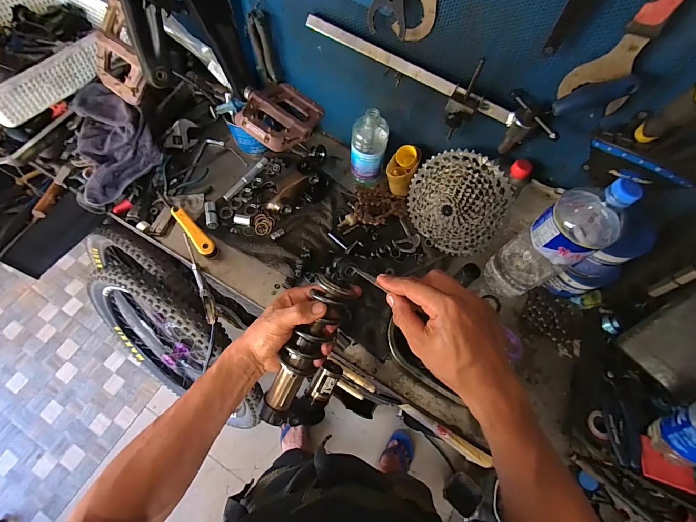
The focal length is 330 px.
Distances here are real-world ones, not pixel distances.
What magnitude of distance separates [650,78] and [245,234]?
2.171ft

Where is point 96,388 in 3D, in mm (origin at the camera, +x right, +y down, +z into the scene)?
(-1023, 519, 1338)

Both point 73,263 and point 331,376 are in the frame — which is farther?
point 73,263

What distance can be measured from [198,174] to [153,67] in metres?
0.367

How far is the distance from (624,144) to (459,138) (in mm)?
244

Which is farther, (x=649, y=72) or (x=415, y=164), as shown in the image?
(x=415, y=164)

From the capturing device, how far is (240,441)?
128.9cm

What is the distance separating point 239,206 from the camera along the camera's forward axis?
707 mm

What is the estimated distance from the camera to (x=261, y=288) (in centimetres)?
63.5

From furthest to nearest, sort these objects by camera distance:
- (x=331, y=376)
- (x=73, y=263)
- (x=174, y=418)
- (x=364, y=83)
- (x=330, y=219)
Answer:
(x=73, y=263) > (x=330, y=219) > (x=364, y=83) > (x=331, y=376) > (x=174, y=418)

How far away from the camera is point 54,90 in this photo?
656 millimetres

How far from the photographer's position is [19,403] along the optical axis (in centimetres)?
130.9

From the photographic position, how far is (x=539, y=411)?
0.577m

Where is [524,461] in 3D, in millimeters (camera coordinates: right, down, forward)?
(153, 174, 285)

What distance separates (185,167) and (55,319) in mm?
1239

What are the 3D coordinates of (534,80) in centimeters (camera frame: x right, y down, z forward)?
(26.2, -25.4, 46.2)

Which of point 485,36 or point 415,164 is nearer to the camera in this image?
point 485,36

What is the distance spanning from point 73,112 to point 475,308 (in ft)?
2.751

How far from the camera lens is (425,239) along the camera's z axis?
2.250 feet

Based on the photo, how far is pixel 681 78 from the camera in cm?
38.9

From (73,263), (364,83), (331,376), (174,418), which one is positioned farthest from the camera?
(73,263)

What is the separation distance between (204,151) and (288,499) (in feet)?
2.307

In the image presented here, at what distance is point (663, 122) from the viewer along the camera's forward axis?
37.0cm
